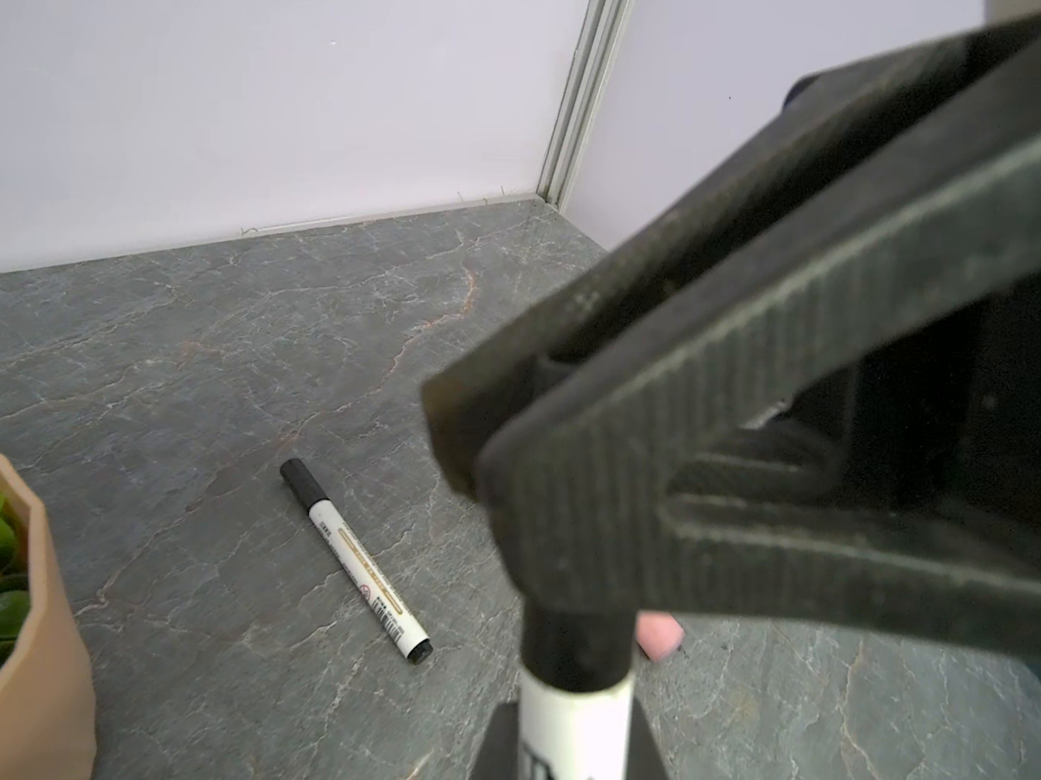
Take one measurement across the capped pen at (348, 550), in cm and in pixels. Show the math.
True span ≈ 13.8 cm
Opposite edges: (286, 460), (423, 658)
Span in pixels = √((423 − 286)² + (658 − 460)²) = 241 px
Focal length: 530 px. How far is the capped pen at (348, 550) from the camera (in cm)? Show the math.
Distance from the camera = focal length × true span ÷ span in pixels = 530 × 13.8 ÷ 241 = 30.3 cm
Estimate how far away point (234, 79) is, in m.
0.402
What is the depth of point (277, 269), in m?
0.439
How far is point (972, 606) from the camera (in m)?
0.055
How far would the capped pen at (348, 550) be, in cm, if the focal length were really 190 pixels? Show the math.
Distance from the camera = focal length × true span ÷ span in pixels = 190 × 13.8 ÷ 241 = 10.9 cm
